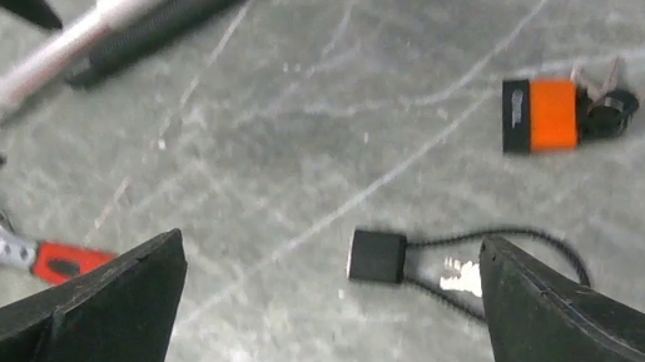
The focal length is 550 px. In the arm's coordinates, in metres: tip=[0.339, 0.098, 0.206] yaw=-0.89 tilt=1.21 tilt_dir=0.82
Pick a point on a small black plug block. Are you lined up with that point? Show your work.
Small black plug block: at (375, 257)
Going straight down, the gripper lands at: (458, 307)
Error right in the image ≈ -0.047 m
Error up in the image ≈ 0.030 m
Image right, in the arm's axes = (cos(yaw), sin(yaw)) = (cos(-0.89), sin(-0.89)) = (0.629, -0.777)
Image up, in the arm's axes = (-sin(yaw), cos(yaw)) = (0.777, 0.629)
Move = error right × image right + error up × image up = -0.047 × (0.629, -0.777) + 0.030 × (0.777, 0.629) = (-0.006, 0.055) m
New position = tip + move = (0.339, 0.098) + (-0.006, 0.055) = (0.333, 0.153) m
Length of the move = √((-0.006)² + 0.055²) = 0.055 m
Lined up (within 0.02 m)? 0.055 ≥ 0.02, so no
